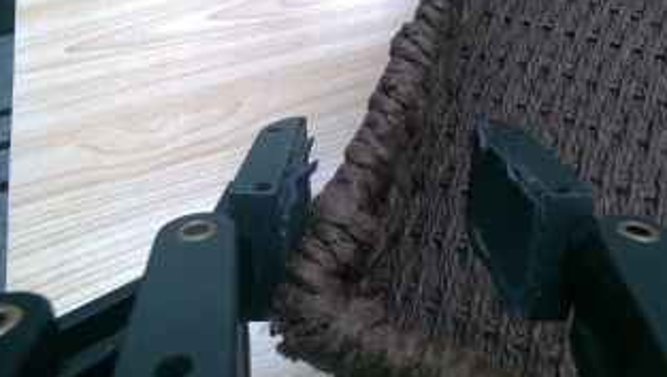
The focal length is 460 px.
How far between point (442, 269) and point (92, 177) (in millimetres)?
160

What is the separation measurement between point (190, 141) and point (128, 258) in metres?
0.06

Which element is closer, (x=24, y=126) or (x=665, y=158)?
(x=665, y=158)

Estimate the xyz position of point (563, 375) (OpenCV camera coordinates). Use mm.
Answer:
(83, 68, 165)

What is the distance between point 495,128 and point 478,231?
0.02 meters

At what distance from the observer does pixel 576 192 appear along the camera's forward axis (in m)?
0.08

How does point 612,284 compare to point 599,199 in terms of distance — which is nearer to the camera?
point 612,284

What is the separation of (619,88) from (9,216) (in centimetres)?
28.4

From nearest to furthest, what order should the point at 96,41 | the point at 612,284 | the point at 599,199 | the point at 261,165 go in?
the point at 612,284, the point at 261,165, the point at 599,199, the point at 96,41

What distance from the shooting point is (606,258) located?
0.07m

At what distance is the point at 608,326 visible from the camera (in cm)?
6.8

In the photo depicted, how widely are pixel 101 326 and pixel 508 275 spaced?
0.236ft

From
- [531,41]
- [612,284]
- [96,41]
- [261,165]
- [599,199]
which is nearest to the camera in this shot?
[612,284]

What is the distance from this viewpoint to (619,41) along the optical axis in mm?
219

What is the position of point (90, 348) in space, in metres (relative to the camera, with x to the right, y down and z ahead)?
(-0.035, 0.023, 0.070)

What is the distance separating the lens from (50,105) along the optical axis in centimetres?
23.3

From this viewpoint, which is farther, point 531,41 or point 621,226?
point 531,41

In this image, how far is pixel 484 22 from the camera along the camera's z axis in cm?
23.1

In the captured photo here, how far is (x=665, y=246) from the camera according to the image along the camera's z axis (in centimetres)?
6.8

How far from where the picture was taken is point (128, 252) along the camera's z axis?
0.20 meters

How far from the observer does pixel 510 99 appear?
212 mm

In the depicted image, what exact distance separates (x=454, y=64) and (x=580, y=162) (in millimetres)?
74

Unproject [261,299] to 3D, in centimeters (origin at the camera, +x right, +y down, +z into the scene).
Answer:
(-1.3, 2.1, 8.9)
